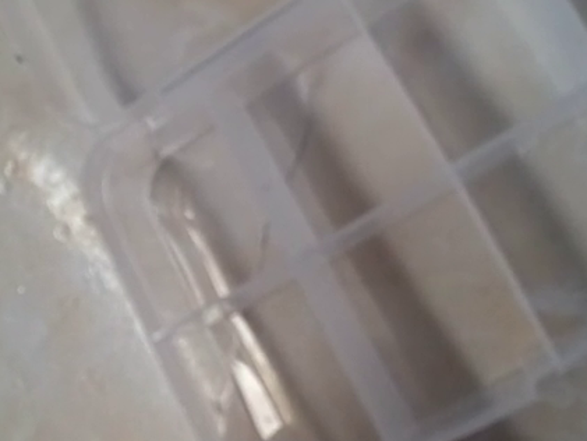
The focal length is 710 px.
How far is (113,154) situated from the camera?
0.428 ft

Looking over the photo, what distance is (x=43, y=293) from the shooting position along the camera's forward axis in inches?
5.26

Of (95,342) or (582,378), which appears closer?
(582,378)

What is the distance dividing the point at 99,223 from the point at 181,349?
0.094 feet

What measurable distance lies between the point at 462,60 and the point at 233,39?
0.040 metres

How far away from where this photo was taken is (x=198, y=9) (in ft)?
0.416

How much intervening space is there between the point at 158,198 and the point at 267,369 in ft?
0.119

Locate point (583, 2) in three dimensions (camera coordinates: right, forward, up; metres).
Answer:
(0.047, 0.108, 0.035)

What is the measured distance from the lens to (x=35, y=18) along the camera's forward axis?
0.138m

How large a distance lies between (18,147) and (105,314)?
0.039 metres

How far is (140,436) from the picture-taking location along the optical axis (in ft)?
0.414

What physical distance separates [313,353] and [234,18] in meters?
0.060

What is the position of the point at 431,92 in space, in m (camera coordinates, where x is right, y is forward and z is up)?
(0.023, 0.114, 0.021)

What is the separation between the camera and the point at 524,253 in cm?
10.9

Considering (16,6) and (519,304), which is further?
(16,6)

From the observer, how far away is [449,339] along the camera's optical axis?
112 mm

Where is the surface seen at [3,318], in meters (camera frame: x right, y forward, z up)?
(-0.059, 0.136, -0.020)

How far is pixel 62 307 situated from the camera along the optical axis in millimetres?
132

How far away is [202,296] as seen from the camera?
0.124 m
